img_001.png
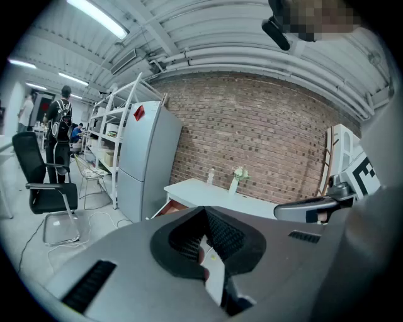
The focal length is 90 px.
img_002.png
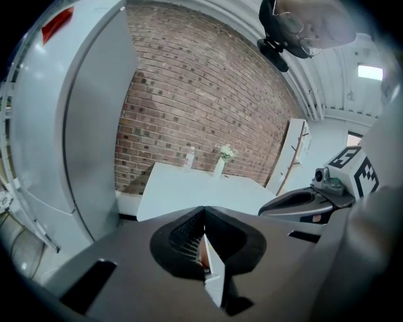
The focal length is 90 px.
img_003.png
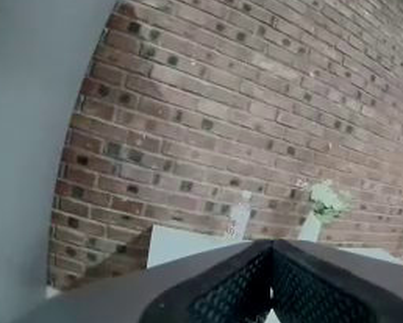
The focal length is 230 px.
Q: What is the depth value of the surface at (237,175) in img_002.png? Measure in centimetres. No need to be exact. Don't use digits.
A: One hundred eighteen centimetres
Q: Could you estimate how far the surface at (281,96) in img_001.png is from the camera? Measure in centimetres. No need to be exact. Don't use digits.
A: Ninety-five centimetres
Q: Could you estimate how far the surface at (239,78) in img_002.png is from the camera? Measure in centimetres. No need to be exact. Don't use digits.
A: Seventy-nine centimetres
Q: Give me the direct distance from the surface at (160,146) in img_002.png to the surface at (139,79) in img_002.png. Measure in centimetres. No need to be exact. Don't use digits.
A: Fifty-eight centimetres
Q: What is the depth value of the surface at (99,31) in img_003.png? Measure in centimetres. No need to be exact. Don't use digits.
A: Sixty-four centimetres
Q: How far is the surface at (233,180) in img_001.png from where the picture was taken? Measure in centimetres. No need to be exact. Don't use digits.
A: One hundred two centimetres
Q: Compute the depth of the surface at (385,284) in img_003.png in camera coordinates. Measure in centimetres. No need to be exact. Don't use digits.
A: Six centimetres
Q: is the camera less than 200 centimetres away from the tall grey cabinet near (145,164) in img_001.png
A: Yes
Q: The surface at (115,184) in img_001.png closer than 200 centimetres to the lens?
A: Yes
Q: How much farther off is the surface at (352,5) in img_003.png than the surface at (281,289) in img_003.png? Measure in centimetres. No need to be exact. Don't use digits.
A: Seventy-one centimetres
